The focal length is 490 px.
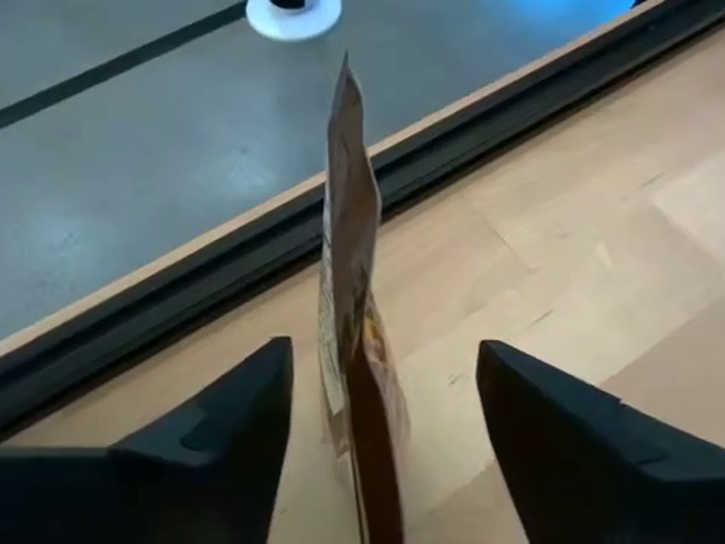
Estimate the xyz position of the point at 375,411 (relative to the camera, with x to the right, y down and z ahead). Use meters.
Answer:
(0.002, 0.023, 0.081)

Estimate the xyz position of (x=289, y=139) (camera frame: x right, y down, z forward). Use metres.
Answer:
(-0.199, -0.353, 1.300)

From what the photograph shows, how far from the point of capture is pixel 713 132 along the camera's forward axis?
9.26 inches

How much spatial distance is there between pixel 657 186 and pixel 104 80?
5.082 feet

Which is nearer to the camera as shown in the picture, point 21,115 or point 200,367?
point 200,367

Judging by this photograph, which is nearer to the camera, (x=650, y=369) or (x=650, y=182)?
(x=650, y=369)

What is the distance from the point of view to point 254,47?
1.453m

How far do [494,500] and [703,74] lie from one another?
0.229 metres

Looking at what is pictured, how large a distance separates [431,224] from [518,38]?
59.45 inches

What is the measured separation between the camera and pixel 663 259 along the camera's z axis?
20.6 centimetres

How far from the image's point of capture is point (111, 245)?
114.2cm

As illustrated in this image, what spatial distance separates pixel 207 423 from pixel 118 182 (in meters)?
1.336

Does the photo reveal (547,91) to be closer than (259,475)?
No

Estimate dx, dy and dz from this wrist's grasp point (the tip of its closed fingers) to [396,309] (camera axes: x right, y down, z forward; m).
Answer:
(0.010, -0.006, 0.082)

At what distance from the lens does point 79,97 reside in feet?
4.422

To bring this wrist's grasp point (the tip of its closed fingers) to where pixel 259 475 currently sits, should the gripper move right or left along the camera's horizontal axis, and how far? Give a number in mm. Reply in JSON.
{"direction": "left", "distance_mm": 19}

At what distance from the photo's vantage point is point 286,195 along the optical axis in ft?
0.650

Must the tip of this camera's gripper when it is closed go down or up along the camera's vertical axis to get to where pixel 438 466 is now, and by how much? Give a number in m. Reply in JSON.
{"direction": "down", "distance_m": 0.046}

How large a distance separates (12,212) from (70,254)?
21.9cm

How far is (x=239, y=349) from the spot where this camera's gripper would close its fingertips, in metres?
0.089

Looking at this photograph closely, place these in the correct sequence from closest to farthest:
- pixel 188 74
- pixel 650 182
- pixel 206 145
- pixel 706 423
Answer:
1. pixel 706 423
2. pixel 650 182
3. pixel 206 145
4. pixel 188 74

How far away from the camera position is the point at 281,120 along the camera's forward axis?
133.0cm

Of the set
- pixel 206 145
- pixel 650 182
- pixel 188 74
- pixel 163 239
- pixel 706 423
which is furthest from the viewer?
pixel 188 74

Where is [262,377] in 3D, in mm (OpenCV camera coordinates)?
(-17, 18, 82)

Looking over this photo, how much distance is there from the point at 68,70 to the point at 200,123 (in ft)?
1.558

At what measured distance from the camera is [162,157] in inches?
49.65

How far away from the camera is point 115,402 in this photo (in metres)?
0.172
